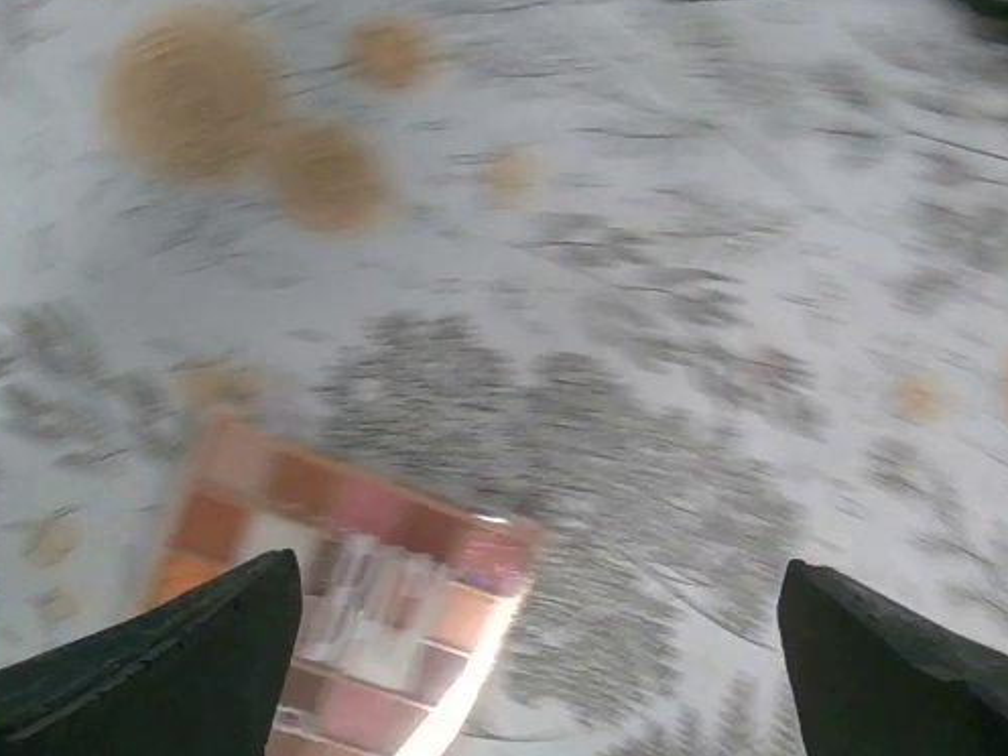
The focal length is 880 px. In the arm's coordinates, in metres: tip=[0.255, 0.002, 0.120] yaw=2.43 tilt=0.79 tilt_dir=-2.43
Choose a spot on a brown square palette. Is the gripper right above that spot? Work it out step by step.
Brown square palette: at (413, 565)
Where the gripper would land: (482, 500)
Gap right in the image ≈ -0.020 m
Gap up in the image ≈ -0.020 m
Image right, in the arm's axes = (cos(yaw), sin(yaw)) = (cos(2.43), sin(2.43)) = (-0.757, 0.653)
Image up, in the arm's axes = (-sin(yaw), cos(yaw)) = (-0.653, -0.757)
Move = gap right * image right + gap up * image up = -0.020 * (-0.757, 0.653) + (-0.020) * (-0.653, -0.757) = (0.028, 0.002) m
Goal = tip + move = (0.255, 0.002) + (0.028, 0.002) = (0.283, 0.004) m
Distance to move = sqrt(0.028^2 + 0.002^2) = 0.028 m
Lined up (within 0.02 m)? 0.028 >= 0.02, so no
